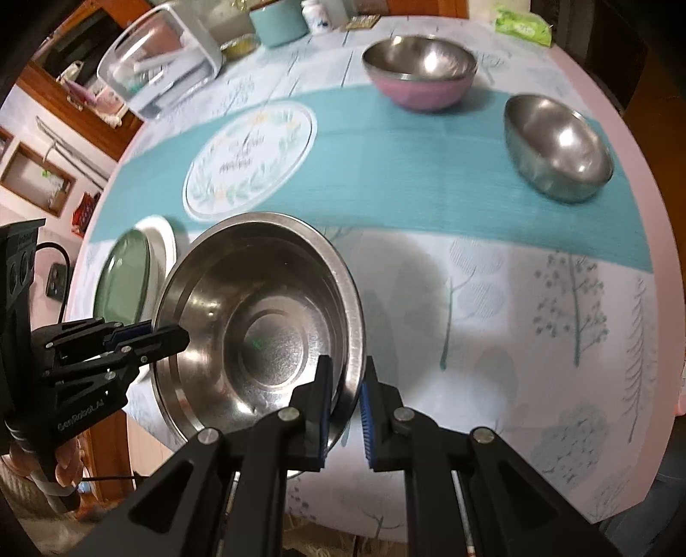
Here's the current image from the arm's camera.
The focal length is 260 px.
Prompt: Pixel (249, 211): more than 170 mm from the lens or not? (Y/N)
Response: Y

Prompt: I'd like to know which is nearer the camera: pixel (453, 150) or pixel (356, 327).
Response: pixel (356, 327)

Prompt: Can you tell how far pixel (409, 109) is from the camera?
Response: approx. 235 mm

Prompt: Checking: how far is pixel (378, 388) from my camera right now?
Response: approx. 94 mm

